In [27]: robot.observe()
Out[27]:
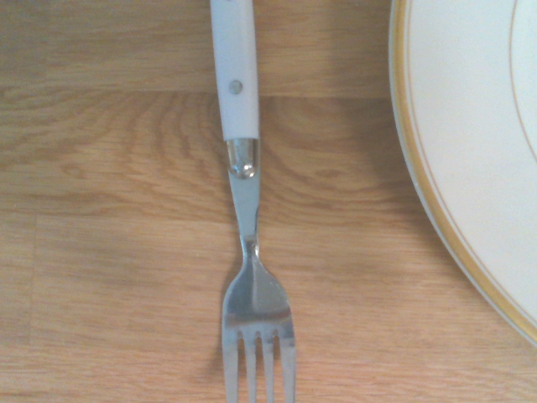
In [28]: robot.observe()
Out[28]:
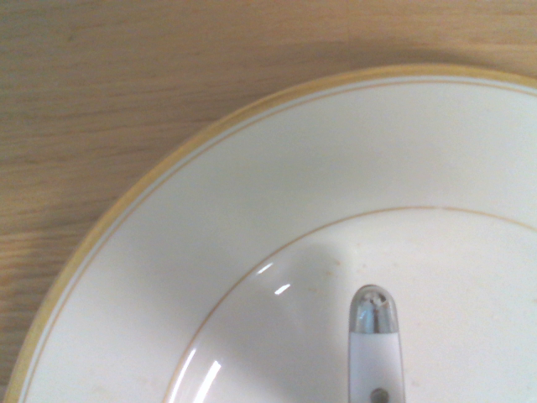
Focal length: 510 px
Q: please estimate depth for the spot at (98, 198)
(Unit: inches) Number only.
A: 6.7
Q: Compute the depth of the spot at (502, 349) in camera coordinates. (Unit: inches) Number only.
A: 6.2
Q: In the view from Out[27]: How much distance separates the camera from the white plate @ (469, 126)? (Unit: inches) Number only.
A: 6.8
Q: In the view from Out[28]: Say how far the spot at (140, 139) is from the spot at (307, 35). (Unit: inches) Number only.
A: 2.6
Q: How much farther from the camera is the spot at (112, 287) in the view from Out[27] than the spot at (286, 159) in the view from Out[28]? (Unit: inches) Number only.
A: 1.0
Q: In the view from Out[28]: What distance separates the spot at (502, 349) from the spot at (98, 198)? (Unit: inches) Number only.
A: 5.4
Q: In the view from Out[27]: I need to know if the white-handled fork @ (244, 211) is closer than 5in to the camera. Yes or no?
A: no
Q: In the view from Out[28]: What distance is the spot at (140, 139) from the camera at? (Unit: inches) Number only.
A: 6.7
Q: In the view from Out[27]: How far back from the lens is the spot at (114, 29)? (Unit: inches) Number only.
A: 7.4
